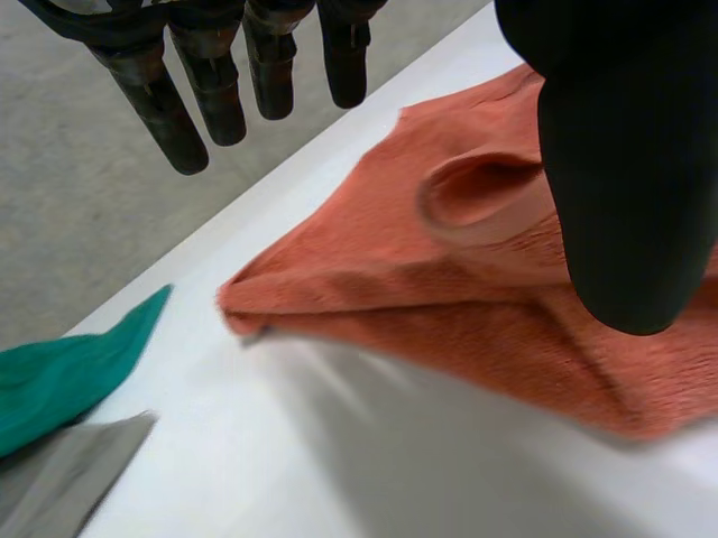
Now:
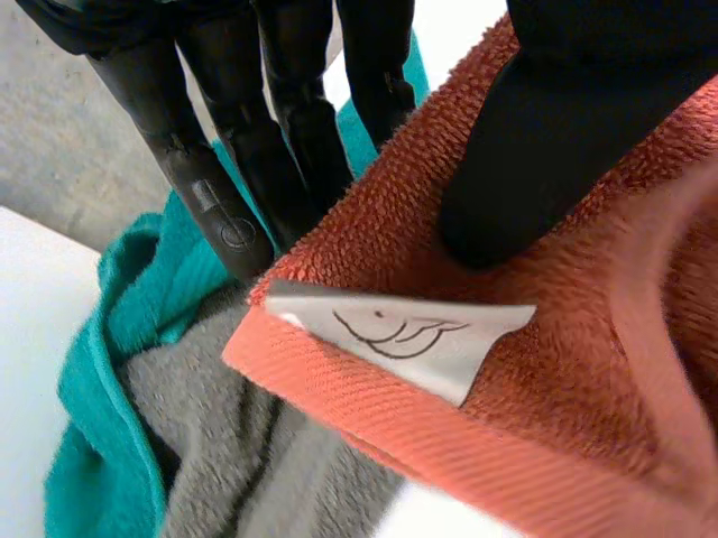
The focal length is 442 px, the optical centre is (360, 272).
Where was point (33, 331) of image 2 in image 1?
out of view
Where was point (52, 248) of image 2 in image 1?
out of view
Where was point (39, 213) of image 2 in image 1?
out of view
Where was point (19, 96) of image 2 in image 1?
out of view
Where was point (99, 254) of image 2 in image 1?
out of view
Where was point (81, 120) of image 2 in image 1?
out of view
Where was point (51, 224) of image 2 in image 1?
out of view
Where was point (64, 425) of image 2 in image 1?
out of view
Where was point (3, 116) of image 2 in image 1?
out of view
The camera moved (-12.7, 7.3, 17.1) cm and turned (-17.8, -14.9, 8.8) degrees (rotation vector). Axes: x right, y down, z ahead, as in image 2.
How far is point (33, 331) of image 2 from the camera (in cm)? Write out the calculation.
Same point in image 1: out of view, so can't triangulate
Depth by eye ≈ 34.9 cm
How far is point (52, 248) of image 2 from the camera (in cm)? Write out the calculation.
Same point in image 1: out of view, so can't triangulate
Depth by eye ≈ 45.9 cm
